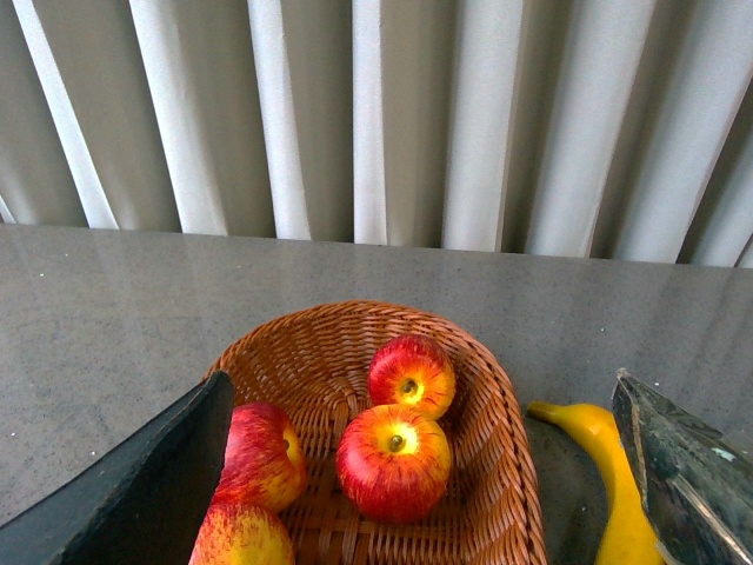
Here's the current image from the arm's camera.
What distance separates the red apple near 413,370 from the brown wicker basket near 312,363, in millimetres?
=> 122 mm
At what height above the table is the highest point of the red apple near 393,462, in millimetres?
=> 75 mm
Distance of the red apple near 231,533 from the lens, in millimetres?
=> 228 mm
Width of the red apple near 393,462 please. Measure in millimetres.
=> 73 mm
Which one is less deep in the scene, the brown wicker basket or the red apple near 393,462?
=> The red apple
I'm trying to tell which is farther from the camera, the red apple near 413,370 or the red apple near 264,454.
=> The red apple near 413,370
